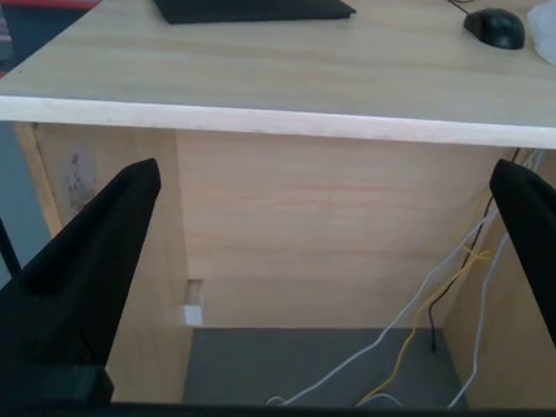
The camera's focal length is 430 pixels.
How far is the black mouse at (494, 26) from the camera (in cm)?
49.2
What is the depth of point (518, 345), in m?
0.936
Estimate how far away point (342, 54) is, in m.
0.408
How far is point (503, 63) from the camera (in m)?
0.435
